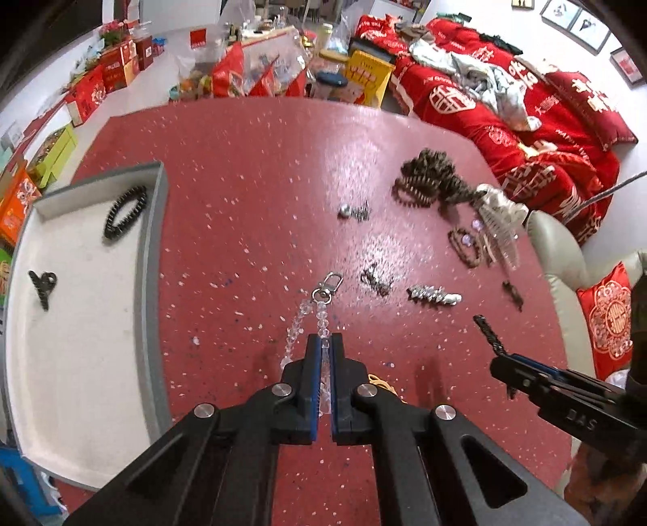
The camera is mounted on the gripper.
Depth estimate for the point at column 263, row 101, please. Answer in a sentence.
Looking through the camera, the point at column 263, row 101 is about 317 mm away.
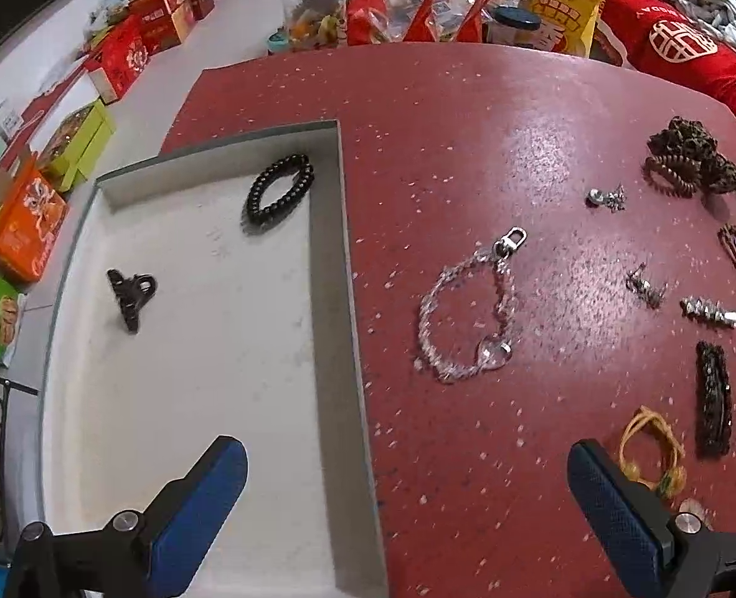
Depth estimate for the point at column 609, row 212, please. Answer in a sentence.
Looking through the camera, the point at column 609, row 212 is about 246 mm away.
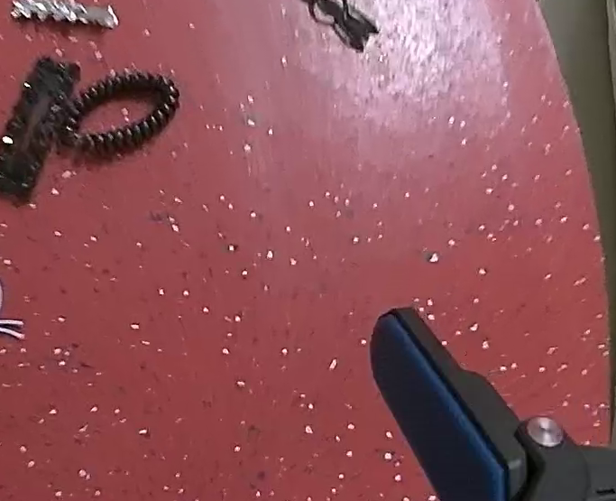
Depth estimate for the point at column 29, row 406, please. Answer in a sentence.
Looking through the camera, the point at column 29, row 406 is about 255 mm away.
